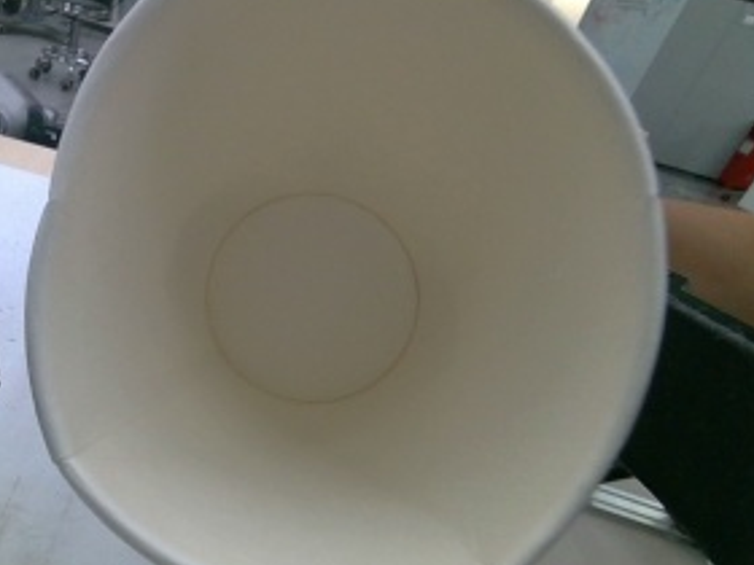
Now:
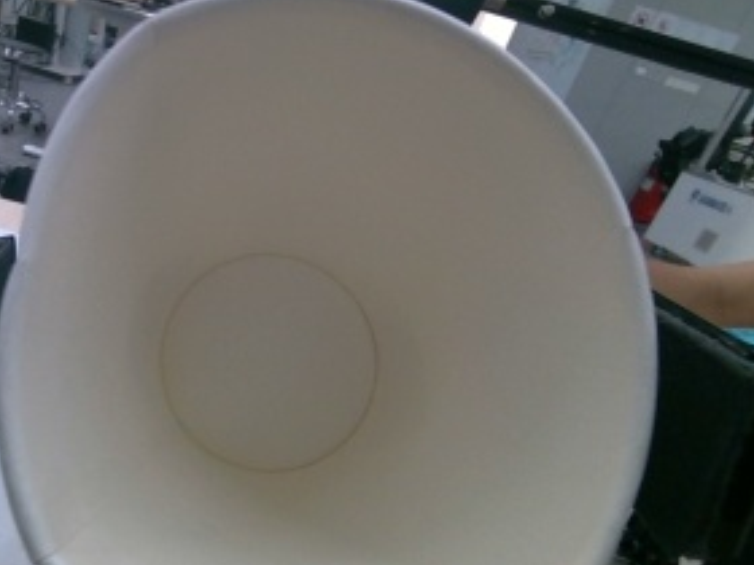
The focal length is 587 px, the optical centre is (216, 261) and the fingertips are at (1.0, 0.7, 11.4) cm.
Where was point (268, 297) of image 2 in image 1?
[318, 236]
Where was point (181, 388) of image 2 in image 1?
[228, 324]
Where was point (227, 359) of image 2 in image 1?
[275, 296]
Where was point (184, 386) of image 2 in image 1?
[231, 322]
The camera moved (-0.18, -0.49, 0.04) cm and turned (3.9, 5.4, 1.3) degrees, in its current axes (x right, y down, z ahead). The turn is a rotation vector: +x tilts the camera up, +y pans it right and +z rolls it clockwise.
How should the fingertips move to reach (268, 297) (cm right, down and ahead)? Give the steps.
Same point in image 1: (318, 236)
Lens distortion: small
With the camera's turn undone = (318, 236) rotated by (-3.9, -5.4, -1.3) degrees = (262, 274)
Shift in y = 274 - 297 = -23 px
Pixels from centre = 274 - 261 = 13 px
Depth = (focal length × move down - pixels from centre × move ahead) / shift = (587 × (-0.49) - 13 × 0.04) / (-23) = (-287.63 - 0.52) / (-23) = -288.15 / (-23) = 12.5 cm
Right of the camera = (x - centre x) × depth / focal length = (268 - 216) × 12.5 / 587 = 1.1 cm
Down from the camera = (y - centre y) × depth / focal length = (297 - 261) × 12.5 / 587 = 0.8 cm
From the fingertips = (right, down, depth) - fingertips = (1.1, 0.8, 12.5) - (1.0, 0.7, 11.4) = (0.1, 0.1, 1.1) cm
Is that point where the fingertips would close? maybe
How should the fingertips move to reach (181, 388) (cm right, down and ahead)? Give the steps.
Same point in image 1: (228, 324)
Lens distortion: small
With the camera's turn undone = (228, 324) rotated by (-3.9, -5.4, -1.3) degrees = (174, 365)
Shift in y = 365 - 388 = -23 px
Pixels from centre = 365 - 261 = 104 px
Depth = (focal length × move down - pixels from centre × move ahead) / shift = (587 × (-0.49) - 104 × 0.04) / (-23) = (-287.63 - 4.16) / (-23) = -291.79 / (-23) = 12.7 cm
Right of the camera = (x - centre x) × depth / focal length = (181 - 216) × 12.7 / 587 = -0.8 cm
Down from the camera = (y - centre y) × depth / focal length = (388 - 261) × 12.7 / 587 = 2.7 cm
From the fingertips = (right, down, depth) - fingertips = (-0.8, 2.7, 12.7) - (1.0, 0.7, 11.4) = (-1.8, 2.0, 1.3) cm
Is that point where the fingertips would close? no
